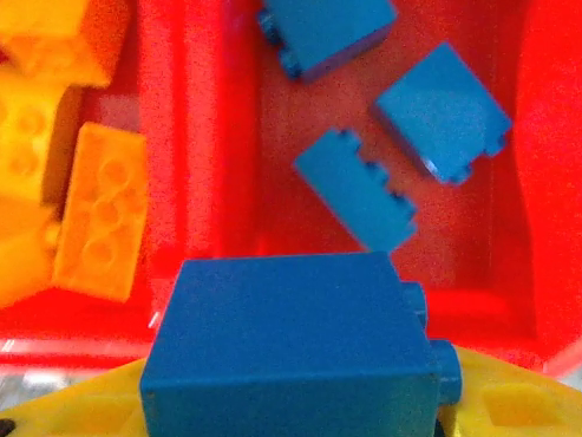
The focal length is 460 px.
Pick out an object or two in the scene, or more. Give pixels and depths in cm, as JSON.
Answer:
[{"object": "blue lego", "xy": [292, 365], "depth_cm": 6.0}]

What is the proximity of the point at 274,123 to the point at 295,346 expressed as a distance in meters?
0.14

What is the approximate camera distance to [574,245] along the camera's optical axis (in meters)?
0.13

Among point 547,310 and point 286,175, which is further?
point 286,175

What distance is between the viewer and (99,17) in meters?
0.17

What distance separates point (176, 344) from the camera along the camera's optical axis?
0.07 meters

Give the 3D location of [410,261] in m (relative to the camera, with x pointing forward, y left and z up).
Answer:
(0.197, -0.051, -0.018)

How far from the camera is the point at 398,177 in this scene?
0.19 m

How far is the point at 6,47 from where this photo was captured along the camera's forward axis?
163mm

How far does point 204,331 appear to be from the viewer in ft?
0.22

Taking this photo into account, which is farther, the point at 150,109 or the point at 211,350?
the point at 150,109

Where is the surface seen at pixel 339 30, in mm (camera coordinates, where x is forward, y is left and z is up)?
(157, -17, 66)

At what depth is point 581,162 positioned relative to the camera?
127 millimetres

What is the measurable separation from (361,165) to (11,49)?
0.13 m

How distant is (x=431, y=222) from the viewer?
19.4 centimetres

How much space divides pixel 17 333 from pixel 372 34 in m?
0.17

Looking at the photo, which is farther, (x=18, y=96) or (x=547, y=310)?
(x=18, y=96)
